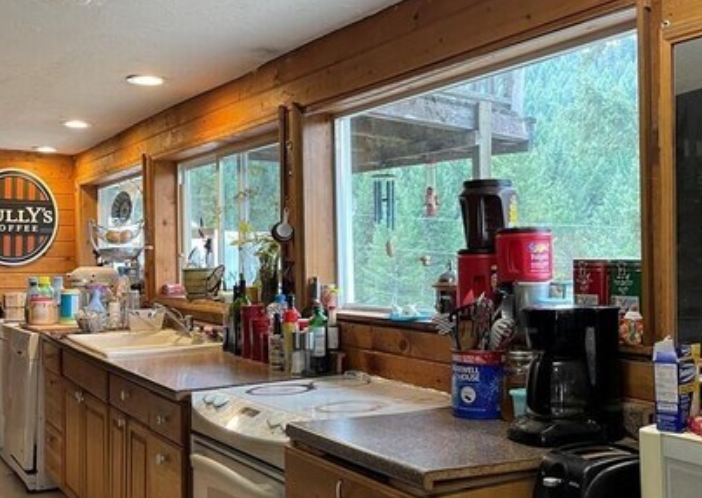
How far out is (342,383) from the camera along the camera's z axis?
267cm

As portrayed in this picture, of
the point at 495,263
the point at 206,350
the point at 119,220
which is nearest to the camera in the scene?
the point at 495,263

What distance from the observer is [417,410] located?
2.13m

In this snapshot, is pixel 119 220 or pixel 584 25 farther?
pixel 119 220

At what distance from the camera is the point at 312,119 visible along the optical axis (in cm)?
315

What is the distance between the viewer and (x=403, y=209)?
9.39 ft

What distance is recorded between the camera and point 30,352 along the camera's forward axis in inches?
180

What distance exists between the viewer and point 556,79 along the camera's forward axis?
86.9 inches

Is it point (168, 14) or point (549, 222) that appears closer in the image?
point (549, 222)

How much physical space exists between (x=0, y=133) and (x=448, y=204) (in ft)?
12.2

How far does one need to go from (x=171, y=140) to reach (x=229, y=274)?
81 cm

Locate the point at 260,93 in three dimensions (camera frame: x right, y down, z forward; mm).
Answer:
(-388, -670, 3447)

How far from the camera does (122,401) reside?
315cm

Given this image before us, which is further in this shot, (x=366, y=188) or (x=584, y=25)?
(x=366, y=188)

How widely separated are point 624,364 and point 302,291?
1535 millimetres

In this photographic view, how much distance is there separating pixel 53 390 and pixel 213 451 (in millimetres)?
2333

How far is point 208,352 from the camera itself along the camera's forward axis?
362cm

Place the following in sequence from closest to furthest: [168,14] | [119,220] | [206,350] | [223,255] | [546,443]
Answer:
[546,443] → [168,14] → [206,350] → [223,255] → [119,220]

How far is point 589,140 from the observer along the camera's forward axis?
211cm

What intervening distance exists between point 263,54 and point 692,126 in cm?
199

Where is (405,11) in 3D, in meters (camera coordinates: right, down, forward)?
(0.17, -0.76, 2.53)

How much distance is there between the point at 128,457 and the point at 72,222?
3.54 metres

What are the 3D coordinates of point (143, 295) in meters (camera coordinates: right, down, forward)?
(-1.27, 0.28, 5.02)
